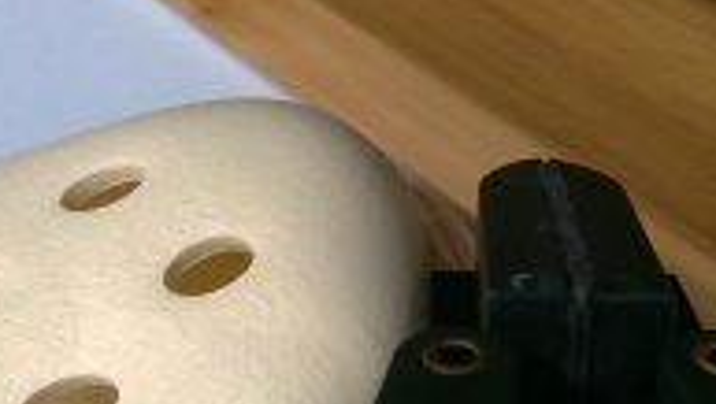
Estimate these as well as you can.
| the surface at [383, 113] camera distance | 16.6 cm |
| distant one of the surface at [324, 5], the surface at [691, 290] | the surface at [324, 5] |
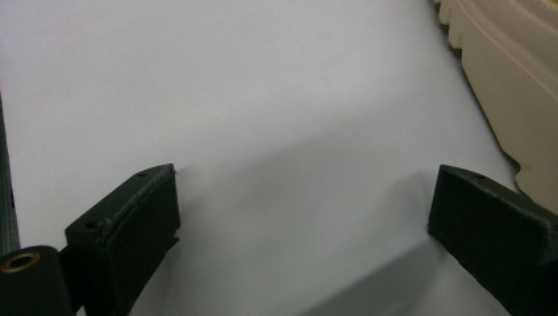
| the surface at [80, 105] camera distance | 14.0 cm |
| distant one of the surface at [177, 149], the surface at [184, 253] | the surface at [177, 149] |
